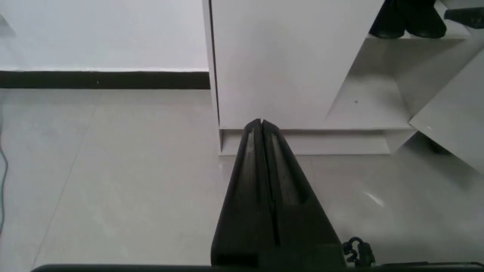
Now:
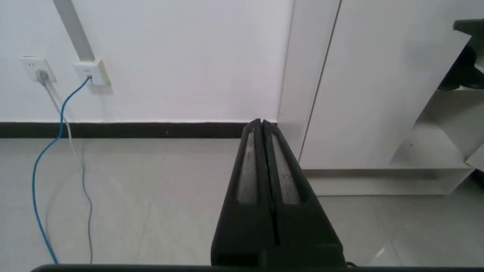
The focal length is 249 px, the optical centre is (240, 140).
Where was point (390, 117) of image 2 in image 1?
[312, 71]
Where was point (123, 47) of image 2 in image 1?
out of view
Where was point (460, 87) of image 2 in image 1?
[407, 35]
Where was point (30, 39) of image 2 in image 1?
out of view
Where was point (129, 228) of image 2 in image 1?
[48, 187]
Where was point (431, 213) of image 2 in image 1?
[370, 174]
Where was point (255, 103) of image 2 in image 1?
[189, 50]
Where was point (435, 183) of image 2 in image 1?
[382, 143]
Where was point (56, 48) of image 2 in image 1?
out of view
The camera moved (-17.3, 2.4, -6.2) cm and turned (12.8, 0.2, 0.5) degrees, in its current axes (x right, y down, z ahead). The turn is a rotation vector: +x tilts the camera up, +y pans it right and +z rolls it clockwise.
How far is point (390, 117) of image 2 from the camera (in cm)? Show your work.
In image 1: (312, 71)
Lens distortion: small
Corrected for the turn = (312, 71) rotated by (-12.8, -0.2, -0.5) degrees = (308, 128)
Parallax in x = 308 - 390 = -82 px
Pixels from centre = 308 - 240 = 68 px
Depth = (focal length · move right - pixels from centre · move ahead) / parallax = (249 · (-17.3) - 68 · (-6.2)) / (-82) = (-4307.7 - (-421.6)) / (-82) = -3886.1 / (-82) = 47.4 cm
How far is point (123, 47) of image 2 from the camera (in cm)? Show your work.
In image 1: out of view, so can't triangulate
Depth by eye ≈ 58.9 cm
